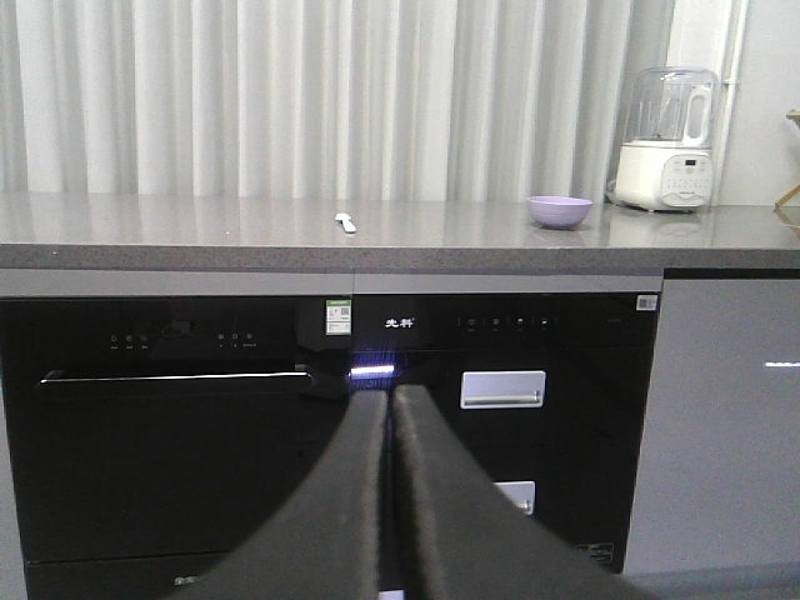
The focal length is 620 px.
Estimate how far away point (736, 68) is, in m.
1.69
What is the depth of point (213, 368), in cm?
108.1
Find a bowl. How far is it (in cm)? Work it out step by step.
Position in the image: (554, 211)
Edge pixels: (530, 212), (586, 212)
Apparent span = 586 − 530 = 56 px
Physical span ≈ 11.0 cm
Depth = focal length × physical span / apparent span = 620 × 11.0 / 56 = 121.8 cm
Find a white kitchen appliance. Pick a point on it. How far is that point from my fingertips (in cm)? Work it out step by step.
Where the fingertips would meet: at (388, 428), depth ≈ 12.0 cm
White kitchen appliance: at (665, 171), depth ≈ 153.6 cm
Forward = object depth − fingertip depth = 153.6 − 12.0 = 141.6 cm
Right of the fingertips ≈ 68.4 cm
Down from the fingertips ≈ -28.1 cm
Total distance = √(forward² + right² + down²) = √(141.6² + 68.4² + (-28.1)²) = 159.7 cm
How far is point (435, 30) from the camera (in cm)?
160.0
